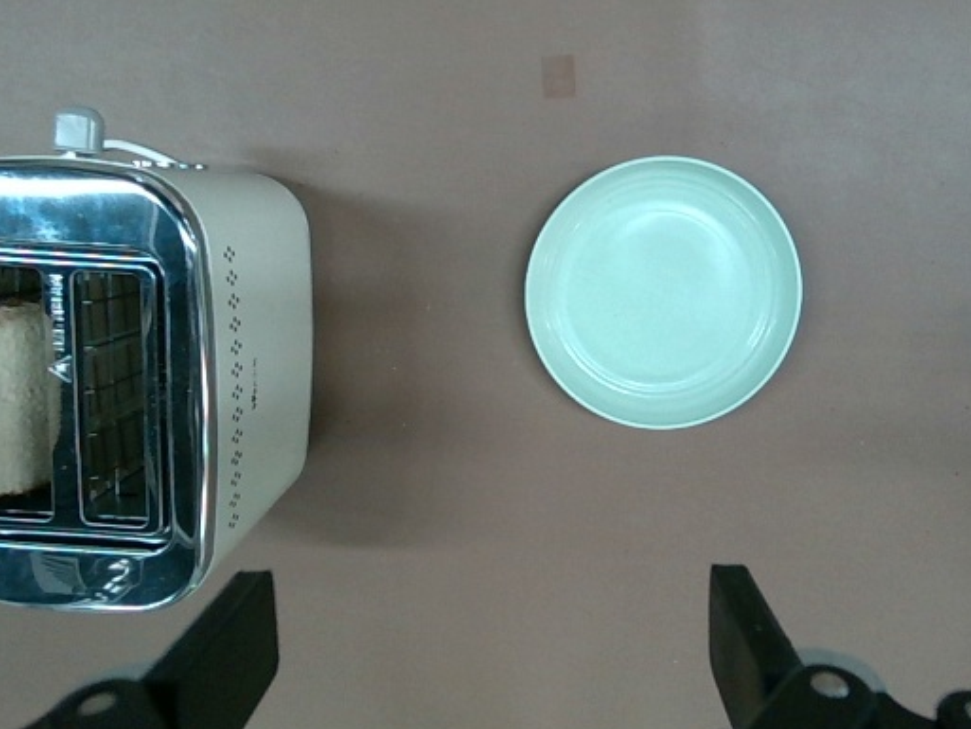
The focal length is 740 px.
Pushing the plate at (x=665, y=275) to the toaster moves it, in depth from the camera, closer
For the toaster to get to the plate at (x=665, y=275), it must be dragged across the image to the right.
